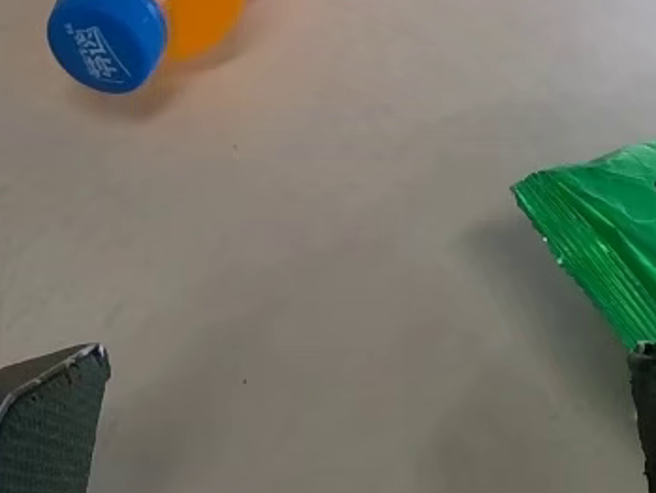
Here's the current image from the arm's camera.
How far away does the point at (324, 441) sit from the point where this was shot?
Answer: 15.8cm
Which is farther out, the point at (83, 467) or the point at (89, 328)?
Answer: The point at (89, 328)
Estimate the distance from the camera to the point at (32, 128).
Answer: 20.3cm
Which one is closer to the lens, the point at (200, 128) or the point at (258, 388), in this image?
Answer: The point at (258, 388)
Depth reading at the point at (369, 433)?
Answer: 16.2cm
